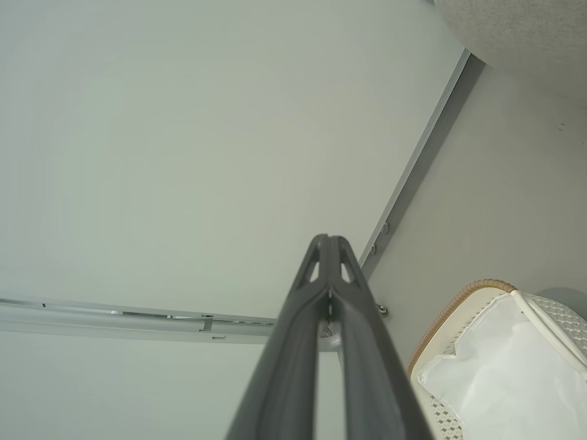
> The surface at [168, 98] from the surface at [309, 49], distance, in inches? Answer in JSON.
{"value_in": 11.9}
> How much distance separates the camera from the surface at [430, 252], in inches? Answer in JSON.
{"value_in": 28.2}
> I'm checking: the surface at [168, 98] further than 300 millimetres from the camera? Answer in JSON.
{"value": true}
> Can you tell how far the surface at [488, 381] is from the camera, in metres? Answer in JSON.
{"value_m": 0.454}
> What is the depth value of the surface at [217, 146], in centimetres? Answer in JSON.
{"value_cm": 69.2}
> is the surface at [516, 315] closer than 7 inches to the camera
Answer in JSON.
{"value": false}
